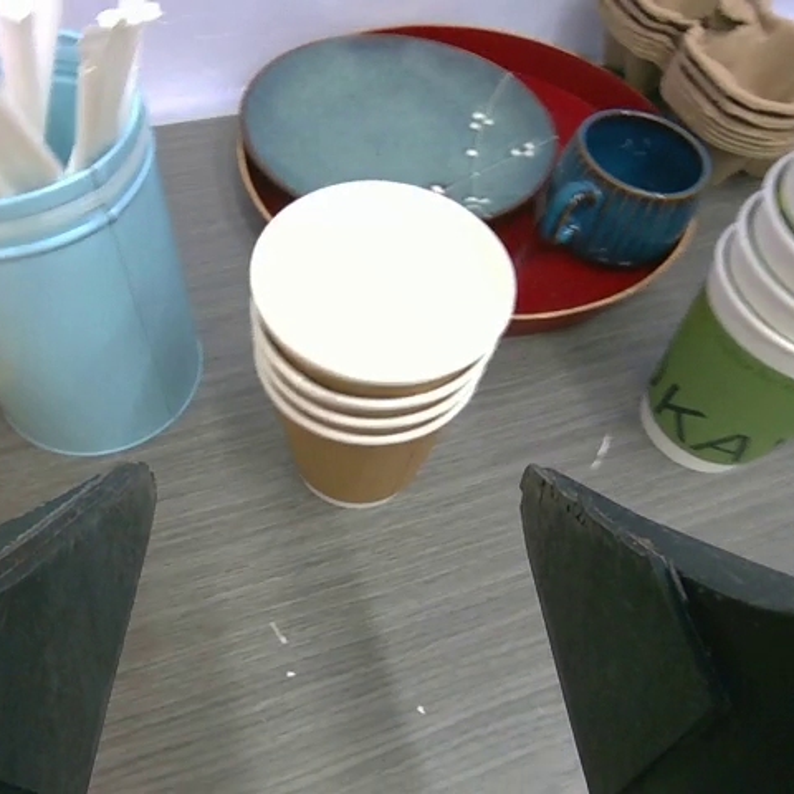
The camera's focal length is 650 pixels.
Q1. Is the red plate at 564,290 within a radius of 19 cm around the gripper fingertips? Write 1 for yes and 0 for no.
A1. 0

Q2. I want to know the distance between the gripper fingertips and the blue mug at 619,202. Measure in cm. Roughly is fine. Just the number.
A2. 29

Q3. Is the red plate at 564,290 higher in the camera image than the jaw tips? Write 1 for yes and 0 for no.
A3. 1

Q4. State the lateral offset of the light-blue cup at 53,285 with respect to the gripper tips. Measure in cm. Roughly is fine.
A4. left 10

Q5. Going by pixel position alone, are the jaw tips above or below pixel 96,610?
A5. above

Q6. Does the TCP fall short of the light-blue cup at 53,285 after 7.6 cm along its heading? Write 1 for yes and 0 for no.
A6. 1

